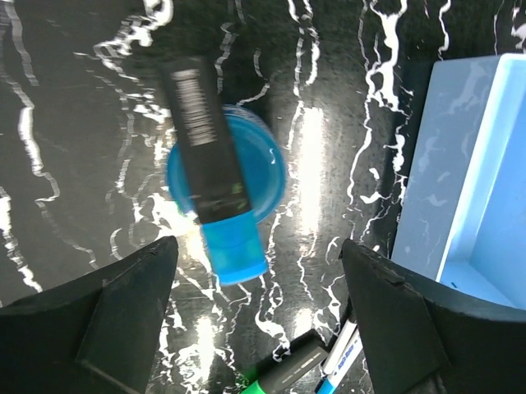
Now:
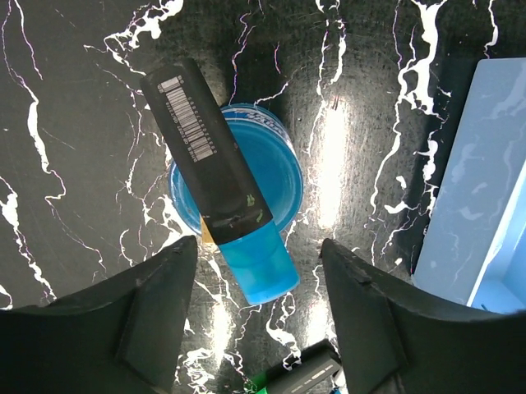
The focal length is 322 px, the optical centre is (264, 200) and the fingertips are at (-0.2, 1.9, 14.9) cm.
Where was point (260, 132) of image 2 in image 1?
[249, 127]
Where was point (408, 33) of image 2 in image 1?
[372, 39]
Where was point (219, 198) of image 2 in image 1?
[210, 181]
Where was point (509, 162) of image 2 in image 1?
[466, 152]
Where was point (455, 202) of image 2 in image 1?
[423, 190]
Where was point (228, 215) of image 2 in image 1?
[215, 198]
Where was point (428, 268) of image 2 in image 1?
[403, 253]
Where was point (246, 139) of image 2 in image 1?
[235, 133]
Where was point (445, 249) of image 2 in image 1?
[417, 234]
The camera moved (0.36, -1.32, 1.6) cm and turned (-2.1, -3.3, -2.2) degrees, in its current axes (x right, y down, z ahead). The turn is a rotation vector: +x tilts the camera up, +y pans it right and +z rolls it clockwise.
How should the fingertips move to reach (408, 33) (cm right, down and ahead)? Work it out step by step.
Same point in image 1: (372, 39)
Lens distortion: small
Without the rotation = (372, 39) rotated by (2.1, 3.3, 2.2) degrees = (402, 25)
Shift in y = 25 − 33 = -8 px, too small to triangulate
Estimated depth ≈ 18.8 cm
Right of the camera ≈ 8.6 cm
Down from the camera ≈ -9.9 cm
Offset = (right, down, depth) − fingertips = (8.6, -9.9, 18.8) − (-0.2, 1.9, 14.9) = (8.8, -11.8, 3.9) cm
Between the fingers? no
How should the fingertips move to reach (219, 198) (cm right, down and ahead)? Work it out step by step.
Same point in image 1: (210, 181)
Lens distortion: small
Without the rotation = (210, 181) rotated by (2.1, 3.3, 2.2) degrees = (230, 168)
Shift in y = 168 − 198 = -30 px
Pixels from centre = 168 − 200 = -32 px
Depth = (focal length × move down − pixels from centre × move ahead) ÷ shift = (322 × (-1.32) − (-32) × 1.6) ÷ (-30) = (-425.04 − (-51.2)) ÷ (-30) = -373.84 ÷ (-30) = 12.5 cm
Right of the camera = (x − centre x) × depth ÷ focal length = (219 − 264) × 12.5 ÷ 322 = -1.7 cm
Down from the camera = (y − centre y) × depth ÷ focal length = (198 − 200) × 12.5 ÷ 322 = -0.1 cm
Offset = (right, down, depth) − fingertips = (-1.7, -0.1, 12.5) − (-0.2, 1.9, 14.9) = (-1.5, -2.0, -2.4) cm
Between the fingers? no
